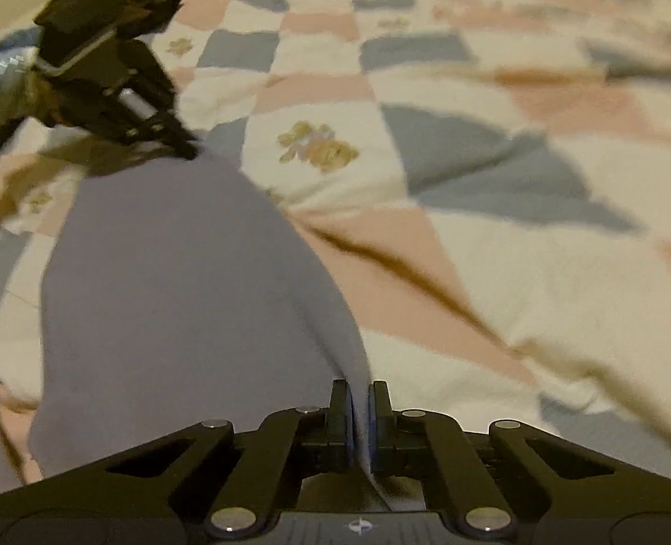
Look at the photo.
What depth does the camera see point [314, 334] at? Answer: 168 millimetres
Depth of point [506, 427] from the viewer? Answer: 87 millimetres
What distance is point [655, 157] from the camera at? Answer: 241 millimetres
I want to know how far point [102, 132] is from the camera. Answer: 340 millimetres
Determine whether point [190, 353] is positioned farther from the camera than point [583, 191]. Reply YES or NO. Answer: NO
